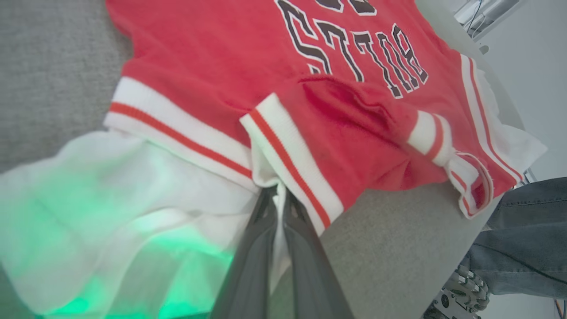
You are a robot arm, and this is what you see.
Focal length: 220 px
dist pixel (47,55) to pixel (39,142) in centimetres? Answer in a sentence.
Measured point to point, pixel (47,55) and pixel (39,142) are 3.6 cm apart.

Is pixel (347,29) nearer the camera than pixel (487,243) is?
Yep.

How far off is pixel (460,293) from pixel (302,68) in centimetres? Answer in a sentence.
The segment joining pixel (302,68) and pixel (460,293) has a length of 61.9 cm.

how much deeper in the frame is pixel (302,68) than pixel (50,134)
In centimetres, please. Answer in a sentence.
The depth gap between pixel (50,134) and the farther pixel (302,68) is 6.0 cm.

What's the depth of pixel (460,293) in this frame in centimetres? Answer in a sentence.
The distance between the camera and pixel (460,293) comes out to 45.7 cm.

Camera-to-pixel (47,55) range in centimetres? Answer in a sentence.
Pixel (47,55) lies at roughly 7.9 cm from the camera.

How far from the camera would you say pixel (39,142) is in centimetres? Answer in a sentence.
Along the camera's viewing axis, pixel (39,142) is 7.0 cm out.

